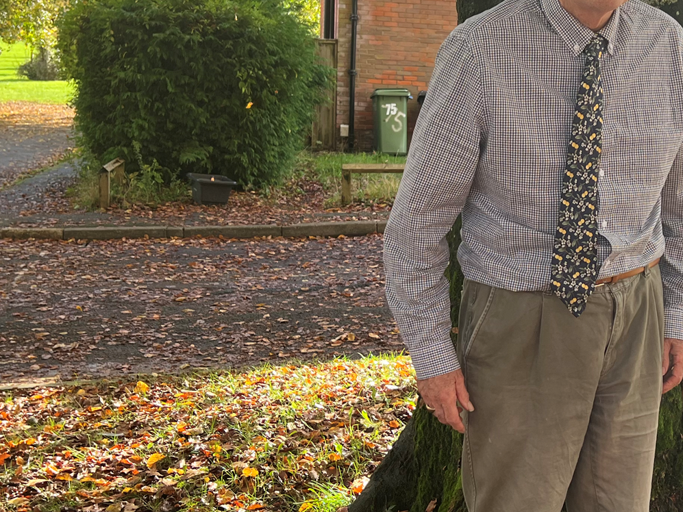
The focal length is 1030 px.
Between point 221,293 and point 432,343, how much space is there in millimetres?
7034

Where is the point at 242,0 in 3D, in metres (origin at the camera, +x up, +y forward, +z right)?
(3.45, 14.22, -1.30)

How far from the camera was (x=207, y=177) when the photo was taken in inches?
537

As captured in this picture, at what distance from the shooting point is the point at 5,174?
17534mm

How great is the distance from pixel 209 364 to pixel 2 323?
2.10m

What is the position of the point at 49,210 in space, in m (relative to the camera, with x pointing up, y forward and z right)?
(0.56, 13.42, -3.54)

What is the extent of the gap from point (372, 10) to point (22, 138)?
9.57m

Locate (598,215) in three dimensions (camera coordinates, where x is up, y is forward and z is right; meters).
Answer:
(0.09, 2.32, 0.59)

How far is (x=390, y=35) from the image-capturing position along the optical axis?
18.8 meters

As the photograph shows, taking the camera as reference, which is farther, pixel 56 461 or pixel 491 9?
pixel 56 461

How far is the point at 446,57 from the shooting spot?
7.74 ft

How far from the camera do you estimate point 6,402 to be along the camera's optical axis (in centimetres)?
617

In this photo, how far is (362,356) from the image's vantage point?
23.5ft

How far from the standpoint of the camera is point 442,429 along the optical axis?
11.6 feet

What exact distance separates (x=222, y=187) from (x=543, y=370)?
11435 millimetres

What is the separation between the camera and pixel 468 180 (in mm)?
2346

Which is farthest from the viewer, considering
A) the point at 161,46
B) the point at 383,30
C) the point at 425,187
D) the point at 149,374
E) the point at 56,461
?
the point at 383,30

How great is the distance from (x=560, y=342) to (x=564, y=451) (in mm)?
284

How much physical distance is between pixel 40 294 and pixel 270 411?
4494 millimetres

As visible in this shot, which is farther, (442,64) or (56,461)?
(56,461)

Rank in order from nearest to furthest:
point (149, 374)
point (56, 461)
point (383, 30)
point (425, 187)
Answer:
point (425, 187)
point (56, 461)
point (149, 374)
point (383, 30)

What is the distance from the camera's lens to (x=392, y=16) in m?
18.7

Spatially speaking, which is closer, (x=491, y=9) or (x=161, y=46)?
(x=491, y=9)
